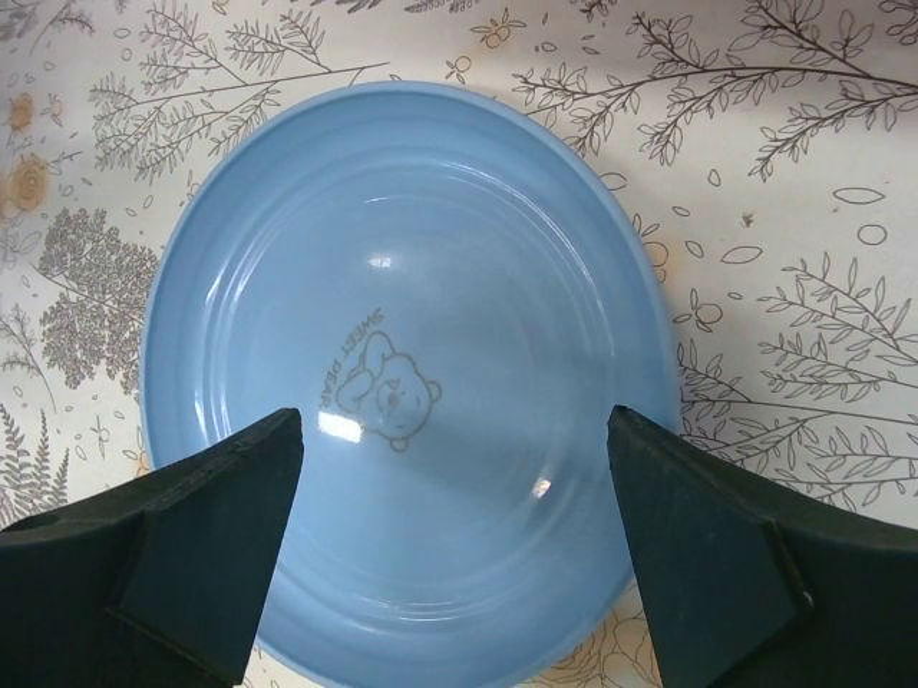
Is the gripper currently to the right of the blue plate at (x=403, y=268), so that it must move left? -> yes
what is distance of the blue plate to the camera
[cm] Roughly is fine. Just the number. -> 20
